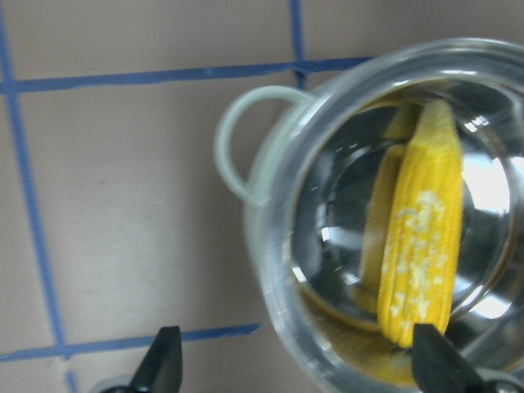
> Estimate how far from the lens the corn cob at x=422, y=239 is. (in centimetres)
28.2cm
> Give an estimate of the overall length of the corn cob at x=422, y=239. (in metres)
0.189m
